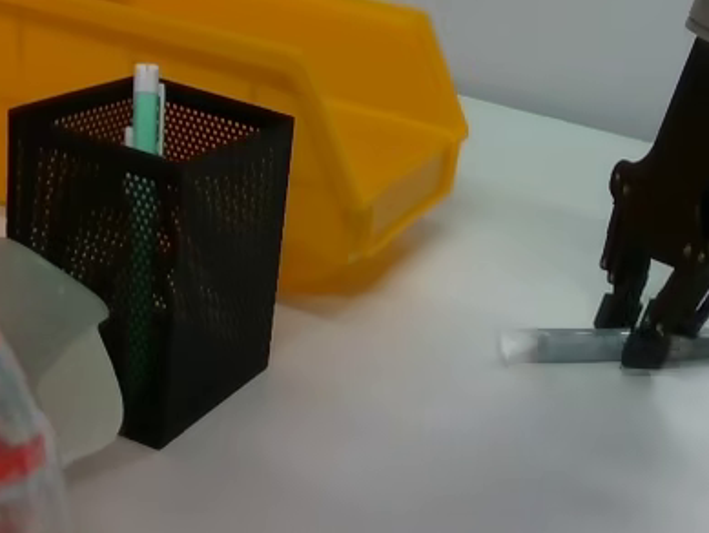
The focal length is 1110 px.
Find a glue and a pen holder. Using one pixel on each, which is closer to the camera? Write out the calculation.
Glue: pixel (553, 345), depth ≈ 49.5 cm
Pen holder: pixel (177, 254), depth ≈ 37.1 cm
Depths: 37.1 < 49.5
Closer: pen holder
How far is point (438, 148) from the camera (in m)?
0.572
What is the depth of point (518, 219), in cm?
66.3
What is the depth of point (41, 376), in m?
0.347
